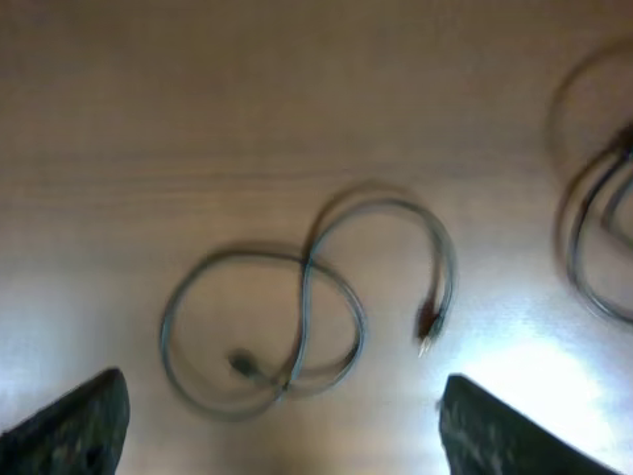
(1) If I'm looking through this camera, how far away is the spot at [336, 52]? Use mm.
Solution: 335 millimeters
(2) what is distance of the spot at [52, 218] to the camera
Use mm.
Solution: 367 millimeters
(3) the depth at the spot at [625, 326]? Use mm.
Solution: 364 millimeters
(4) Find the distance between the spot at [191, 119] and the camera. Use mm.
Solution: 347 millimeters
